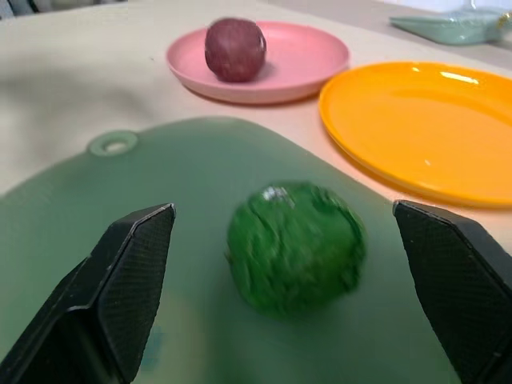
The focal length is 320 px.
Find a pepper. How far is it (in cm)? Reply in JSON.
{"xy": [296, 244], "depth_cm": 11.5}
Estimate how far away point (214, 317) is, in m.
0.140
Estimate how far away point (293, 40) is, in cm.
38.0
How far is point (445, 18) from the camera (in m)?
0.423
